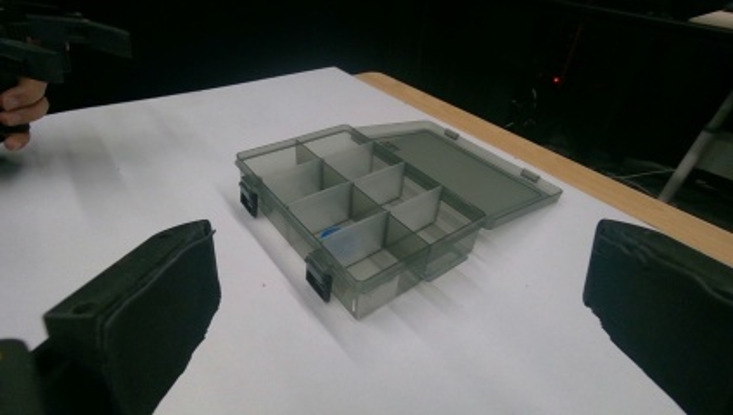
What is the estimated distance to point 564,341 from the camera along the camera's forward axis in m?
0.262

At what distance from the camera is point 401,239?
0.294m

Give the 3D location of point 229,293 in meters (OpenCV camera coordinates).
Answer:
(-0.101, 0.063, 0.276)

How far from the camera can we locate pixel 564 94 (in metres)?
1.714

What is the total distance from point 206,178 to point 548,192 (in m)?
0.360

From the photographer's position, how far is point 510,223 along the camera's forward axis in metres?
0.364

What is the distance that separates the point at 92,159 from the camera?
15.88 inches

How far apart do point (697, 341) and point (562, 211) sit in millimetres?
356

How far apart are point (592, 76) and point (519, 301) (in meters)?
1.621

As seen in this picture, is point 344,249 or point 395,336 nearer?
point 395,336

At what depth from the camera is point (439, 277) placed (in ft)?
0.994

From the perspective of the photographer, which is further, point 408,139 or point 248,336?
point 408,139

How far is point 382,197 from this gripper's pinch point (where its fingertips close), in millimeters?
254

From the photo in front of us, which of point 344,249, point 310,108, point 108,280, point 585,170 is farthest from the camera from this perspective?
point 310,108

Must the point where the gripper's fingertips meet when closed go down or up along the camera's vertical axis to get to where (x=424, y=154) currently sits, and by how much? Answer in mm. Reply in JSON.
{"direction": "up", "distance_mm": 68}

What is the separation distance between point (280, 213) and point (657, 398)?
283 mm

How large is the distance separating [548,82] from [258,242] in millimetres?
1842

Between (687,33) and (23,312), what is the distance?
3.920 feet

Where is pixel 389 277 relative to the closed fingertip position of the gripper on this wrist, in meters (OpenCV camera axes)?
(0.007, 0.040, 0.138)

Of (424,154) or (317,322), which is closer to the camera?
(317,322)

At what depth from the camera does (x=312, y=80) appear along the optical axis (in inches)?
25.43

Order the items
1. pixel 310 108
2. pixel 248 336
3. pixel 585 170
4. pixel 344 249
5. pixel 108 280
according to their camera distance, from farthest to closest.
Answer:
1. pixel 310 108
2. pixel 585 170
3. pixel 344 249
4. pixel 248 336
5. pixel 108 280

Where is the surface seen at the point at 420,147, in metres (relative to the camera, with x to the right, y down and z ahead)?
(0.067, -0.072, 0.456)

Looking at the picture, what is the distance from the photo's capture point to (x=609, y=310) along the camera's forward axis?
0.259ft

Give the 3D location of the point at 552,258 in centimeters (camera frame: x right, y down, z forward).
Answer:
(16.4, 4.5, 32.9)

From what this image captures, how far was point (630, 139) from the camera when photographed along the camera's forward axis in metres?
1.475

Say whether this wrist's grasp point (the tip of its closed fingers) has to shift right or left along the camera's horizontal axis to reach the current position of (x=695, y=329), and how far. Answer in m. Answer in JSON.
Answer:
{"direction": "right", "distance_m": 0.046}
